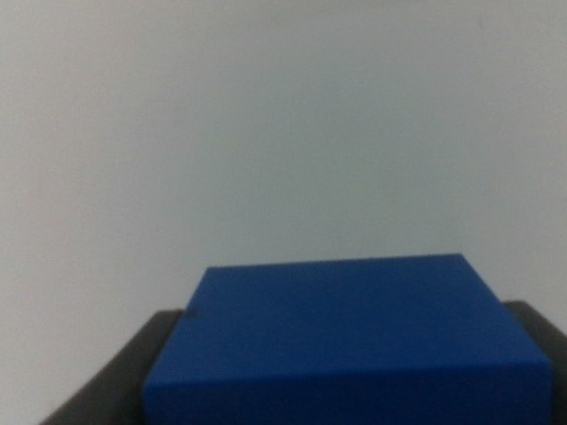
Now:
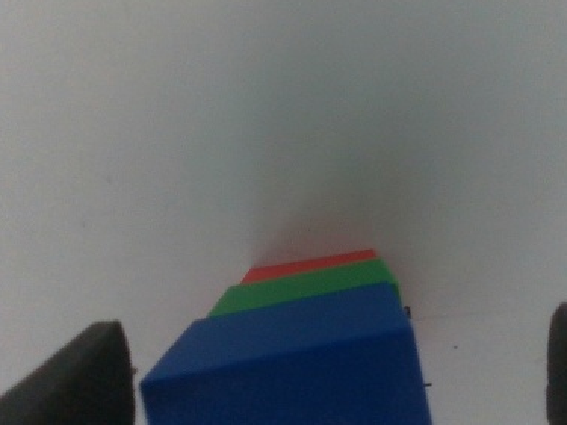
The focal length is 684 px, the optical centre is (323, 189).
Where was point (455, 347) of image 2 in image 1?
out of view
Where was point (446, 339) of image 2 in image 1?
out of view
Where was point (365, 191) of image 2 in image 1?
out of view
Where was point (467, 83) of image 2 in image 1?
out of view
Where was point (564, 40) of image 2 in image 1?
out of view
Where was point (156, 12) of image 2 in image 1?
out of view
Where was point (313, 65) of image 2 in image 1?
out of view
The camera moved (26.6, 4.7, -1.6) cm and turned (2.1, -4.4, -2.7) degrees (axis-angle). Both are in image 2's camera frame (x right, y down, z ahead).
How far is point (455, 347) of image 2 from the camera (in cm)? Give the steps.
Same point in image 1: out of view, so can't triangulate
Estimated depth ≈ 25.7 cm
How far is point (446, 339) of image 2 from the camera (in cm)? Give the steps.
Same point in image 1: out of view, so can't triangulate
Estimated depth ≈ 25.7 cm
